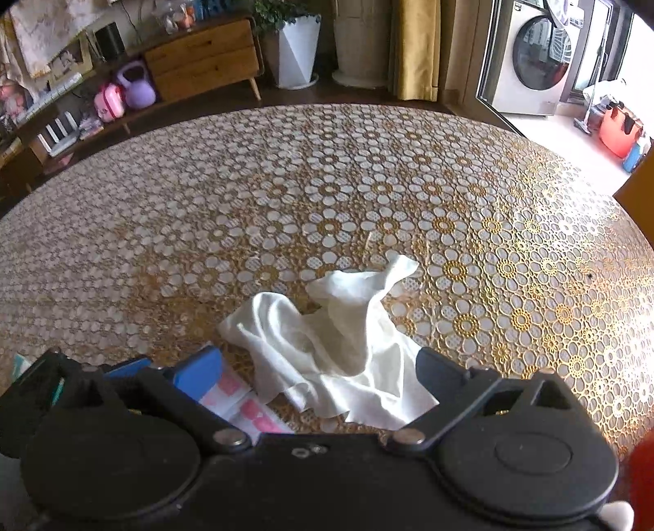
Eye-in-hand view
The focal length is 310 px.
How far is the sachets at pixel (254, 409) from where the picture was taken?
17.2 centimetres
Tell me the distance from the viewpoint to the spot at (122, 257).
24.9 centimetres
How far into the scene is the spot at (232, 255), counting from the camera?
23.8 centimetres
